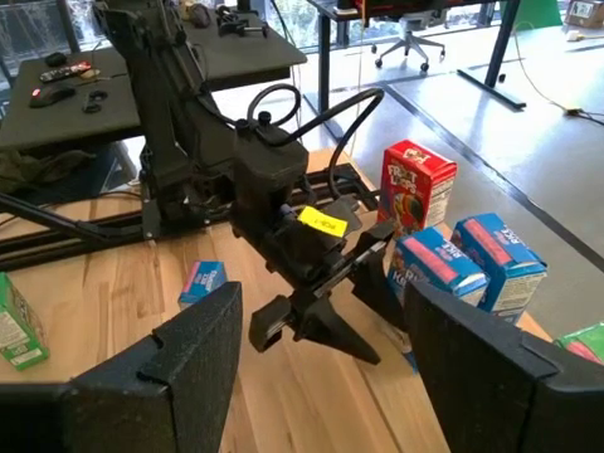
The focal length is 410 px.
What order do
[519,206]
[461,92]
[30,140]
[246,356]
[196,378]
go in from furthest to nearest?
[461,92]
[519,206]
[30,140]
[246,356]
[196,378]

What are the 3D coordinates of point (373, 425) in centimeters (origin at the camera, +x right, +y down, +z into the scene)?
(8.7, 24.6, 50.3)

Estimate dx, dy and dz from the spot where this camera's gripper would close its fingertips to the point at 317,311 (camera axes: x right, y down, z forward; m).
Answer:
(0.006, 0.055, 0.244)

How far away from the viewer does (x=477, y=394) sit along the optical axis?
2.85 inches

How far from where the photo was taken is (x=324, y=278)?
1.250 ft

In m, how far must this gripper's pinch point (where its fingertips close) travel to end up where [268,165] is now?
0.25

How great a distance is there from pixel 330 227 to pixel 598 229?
87.30 inches

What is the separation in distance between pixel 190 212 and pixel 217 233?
65mm

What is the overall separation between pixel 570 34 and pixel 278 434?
5.18 meters

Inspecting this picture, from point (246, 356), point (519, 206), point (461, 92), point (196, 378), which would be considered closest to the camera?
point (196, 378)

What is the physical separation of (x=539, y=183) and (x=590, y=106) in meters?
1.23

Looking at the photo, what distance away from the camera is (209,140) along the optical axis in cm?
43.1

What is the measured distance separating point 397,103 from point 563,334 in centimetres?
209.1

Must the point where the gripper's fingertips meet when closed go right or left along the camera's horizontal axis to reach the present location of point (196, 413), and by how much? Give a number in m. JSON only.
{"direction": "left", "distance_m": 0.026}

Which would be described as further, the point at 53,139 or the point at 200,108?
the point at 53,139

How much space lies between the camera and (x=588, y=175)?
7.796 ft

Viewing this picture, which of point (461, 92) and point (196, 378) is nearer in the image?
point (196, 378)

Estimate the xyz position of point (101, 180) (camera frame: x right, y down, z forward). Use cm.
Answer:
(-67.9, -15.5, 135.4)

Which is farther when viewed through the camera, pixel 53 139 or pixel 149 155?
pixel 53 139

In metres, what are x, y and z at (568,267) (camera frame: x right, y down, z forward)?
(1.187, 0.183, 1.844)

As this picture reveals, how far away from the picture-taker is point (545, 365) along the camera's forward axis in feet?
0.20

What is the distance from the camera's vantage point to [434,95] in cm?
324.3

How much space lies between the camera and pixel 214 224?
79.4 centimetres

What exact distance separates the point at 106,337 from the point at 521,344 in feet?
2.12

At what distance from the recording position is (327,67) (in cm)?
278.3

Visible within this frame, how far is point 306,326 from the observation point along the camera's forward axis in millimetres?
364

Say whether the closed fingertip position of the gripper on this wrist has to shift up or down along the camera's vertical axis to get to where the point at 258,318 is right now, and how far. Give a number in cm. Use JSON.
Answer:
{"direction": "down", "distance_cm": 5.9}
